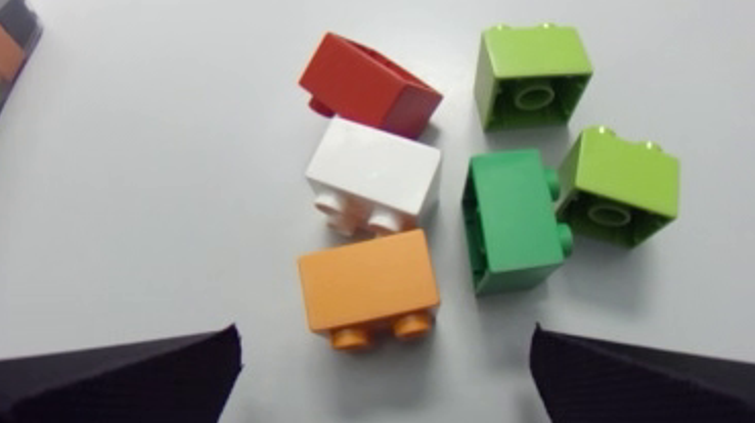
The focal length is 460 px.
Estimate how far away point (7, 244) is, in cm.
15.6
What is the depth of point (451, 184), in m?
0.149
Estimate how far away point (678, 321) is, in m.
0.128
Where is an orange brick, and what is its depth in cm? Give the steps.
Location: (367, 287)
Endpoints: (307, 308), (435, 279)
Apparent span = sqrt((435 - 307)^2 + (308 - 279)^2) = 131 px
Real span: about 3.1 cm
Depth = focal length * real span / apparent span = 460 * 3.1 / 131 = 10.9 cm
